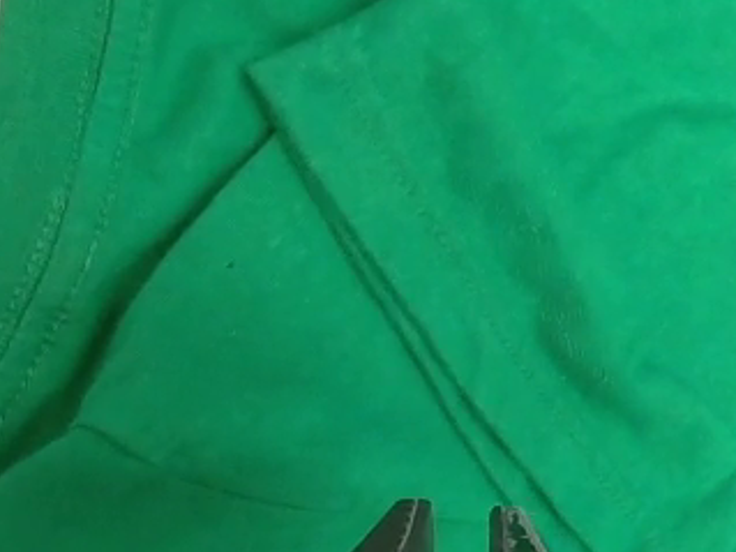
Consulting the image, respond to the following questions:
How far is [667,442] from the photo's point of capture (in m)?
0.239

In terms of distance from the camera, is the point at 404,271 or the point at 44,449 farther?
the point at 404,271

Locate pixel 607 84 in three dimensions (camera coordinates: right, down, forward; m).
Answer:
(0.062, -0.049, 0.231)

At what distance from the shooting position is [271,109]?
190 mm

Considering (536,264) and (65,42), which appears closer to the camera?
(65,42)

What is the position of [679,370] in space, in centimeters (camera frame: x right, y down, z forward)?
(8.8, 2.6, 24.4)

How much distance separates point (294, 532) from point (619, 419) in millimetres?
93

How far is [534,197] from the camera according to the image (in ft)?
0.718

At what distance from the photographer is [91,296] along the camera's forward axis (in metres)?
0.176

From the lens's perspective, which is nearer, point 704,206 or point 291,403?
point 291,403

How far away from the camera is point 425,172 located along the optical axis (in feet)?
0.673

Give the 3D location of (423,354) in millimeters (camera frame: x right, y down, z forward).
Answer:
(13, 18, 206)

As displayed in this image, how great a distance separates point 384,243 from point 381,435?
4.3 cm

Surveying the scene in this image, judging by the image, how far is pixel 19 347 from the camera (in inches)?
6.72

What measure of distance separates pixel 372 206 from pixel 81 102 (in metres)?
0.059

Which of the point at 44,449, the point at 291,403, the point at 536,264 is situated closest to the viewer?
the point at 44,449

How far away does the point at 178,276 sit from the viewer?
18.2cm

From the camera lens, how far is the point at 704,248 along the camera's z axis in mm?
247

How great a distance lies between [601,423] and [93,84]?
14.1 cm

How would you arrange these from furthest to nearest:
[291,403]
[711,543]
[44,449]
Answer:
[711,543] > [291,403] > [44,449]

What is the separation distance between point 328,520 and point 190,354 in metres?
0.048

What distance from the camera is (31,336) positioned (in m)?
0.172

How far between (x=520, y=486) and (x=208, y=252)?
0.311ft
